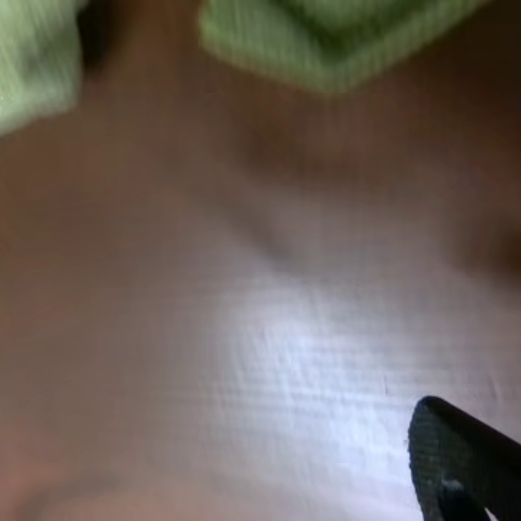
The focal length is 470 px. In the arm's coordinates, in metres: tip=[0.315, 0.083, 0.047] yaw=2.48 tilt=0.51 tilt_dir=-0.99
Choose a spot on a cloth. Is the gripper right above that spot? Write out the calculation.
Cloth: at (319, 44)
Going straight down, the gripper lands at: (285, 326)
Gap right in the picture ≈ 0.008 m
Gap up in the picture ≈ 0.078 m
Picture right, in the arm's axes = (cos(yaw), sin(yaw)) = (cos(2.48), sin(2.48)) = (-0.789, 0.614)
Picture up, in the arm's axes = (-sin(yaw), cos(yaw)) = (-0.614, -0.789)
Move = gap right · picture right + gap up · picture up = 0.008 · (-0.789, 0.614) + 0.078 · (-0.614, -0.789) = (-0.054, -0.057) m
Target = tip + move = (0.315, 0.083) + (-0.054, -0.057) = (0.261, 0.026) m
Length of the move = √((-0.054)² + (-0.057)²) = 0.079 m
Lined up (within 0.02 m)? 0.079 ≥ 0.02, so no
